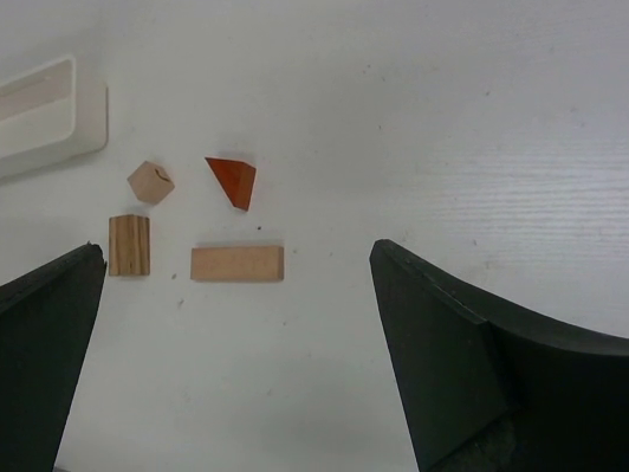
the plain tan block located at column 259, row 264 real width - 3 centimetres
